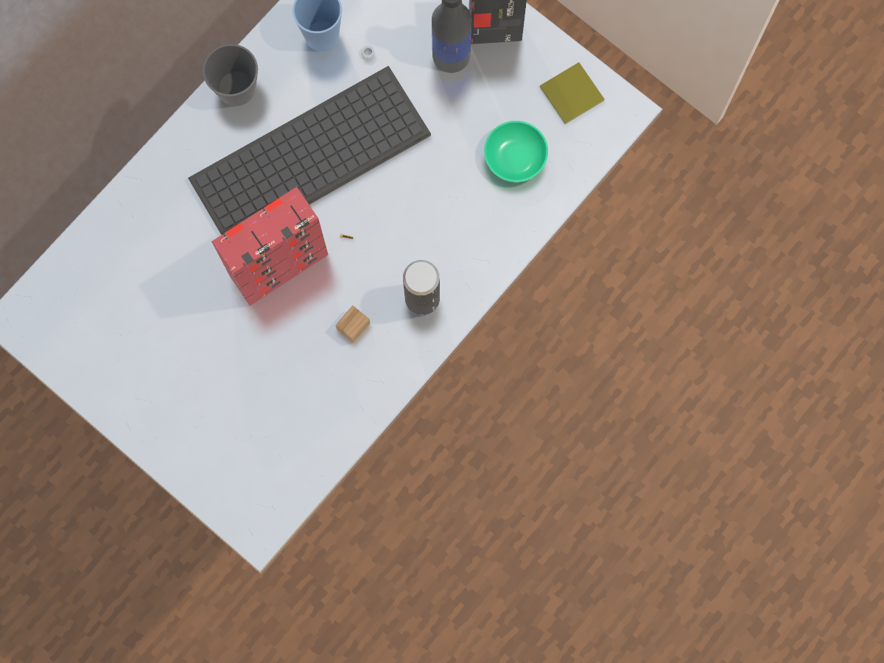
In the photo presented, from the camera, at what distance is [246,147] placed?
251.4 cm

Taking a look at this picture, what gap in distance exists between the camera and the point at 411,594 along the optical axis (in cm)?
309.1

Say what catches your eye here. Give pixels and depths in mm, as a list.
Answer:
- keyboard [313, 151]: 2510 mm
- tile [572, 93]: 2539 mm

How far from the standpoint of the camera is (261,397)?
2.444m

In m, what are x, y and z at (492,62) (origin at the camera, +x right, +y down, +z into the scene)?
(0.079, -0.423, 2.558)

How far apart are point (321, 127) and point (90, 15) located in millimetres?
395

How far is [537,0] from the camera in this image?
3.350 metres

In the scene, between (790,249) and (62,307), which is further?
(790,249)

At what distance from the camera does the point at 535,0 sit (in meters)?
3.350

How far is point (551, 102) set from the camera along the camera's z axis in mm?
2536

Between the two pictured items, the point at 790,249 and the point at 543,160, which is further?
the point at 790,249

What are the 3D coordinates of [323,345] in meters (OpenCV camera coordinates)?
(-0.179, 0.022, 2.460)

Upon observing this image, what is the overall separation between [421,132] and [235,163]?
0.951 feet

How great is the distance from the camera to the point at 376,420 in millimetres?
2436

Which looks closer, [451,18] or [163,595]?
[451,18]

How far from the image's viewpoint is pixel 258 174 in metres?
2.501

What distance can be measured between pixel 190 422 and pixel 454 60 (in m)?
0.683

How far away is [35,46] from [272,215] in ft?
1.544
